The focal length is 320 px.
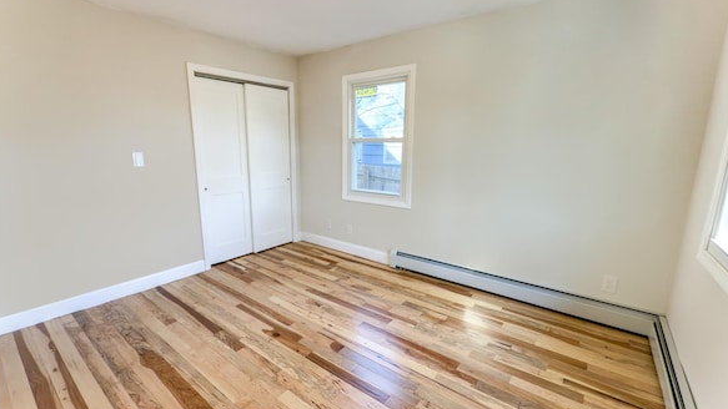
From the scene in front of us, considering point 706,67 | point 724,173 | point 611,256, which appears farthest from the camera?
point 611,256

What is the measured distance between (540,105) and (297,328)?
2529mm

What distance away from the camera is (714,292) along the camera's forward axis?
61.9 inches

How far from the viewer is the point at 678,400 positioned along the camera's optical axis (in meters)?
1.64

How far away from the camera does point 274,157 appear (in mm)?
4000

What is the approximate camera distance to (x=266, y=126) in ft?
12.6

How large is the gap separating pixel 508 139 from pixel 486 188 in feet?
1.50

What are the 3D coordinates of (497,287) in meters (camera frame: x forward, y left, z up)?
(2.87, -1.17, -0.73)

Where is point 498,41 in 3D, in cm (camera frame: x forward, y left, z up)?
(270, -109, 133)

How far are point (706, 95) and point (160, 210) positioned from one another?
418 centimetres

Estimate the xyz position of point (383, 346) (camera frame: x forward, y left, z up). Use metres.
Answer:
(2.18, -0.13, -0.96)

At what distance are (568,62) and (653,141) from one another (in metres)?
0.78

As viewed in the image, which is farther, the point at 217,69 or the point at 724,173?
the point at 217,69

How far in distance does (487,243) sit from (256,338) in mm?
2105

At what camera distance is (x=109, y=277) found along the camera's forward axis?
267 centimetres

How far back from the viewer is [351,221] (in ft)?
12.8

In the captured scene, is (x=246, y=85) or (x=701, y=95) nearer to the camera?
(x=701, y=95)

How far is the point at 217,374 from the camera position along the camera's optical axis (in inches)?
73.2

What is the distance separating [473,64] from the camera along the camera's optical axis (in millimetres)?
2836

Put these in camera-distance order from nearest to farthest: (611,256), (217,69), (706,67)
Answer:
(706,67) → (611,256) → (217,69)

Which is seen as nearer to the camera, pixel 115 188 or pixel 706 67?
pixel 706 67

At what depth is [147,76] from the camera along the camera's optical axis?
275cm

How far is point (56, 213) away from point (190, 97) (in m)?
1.46
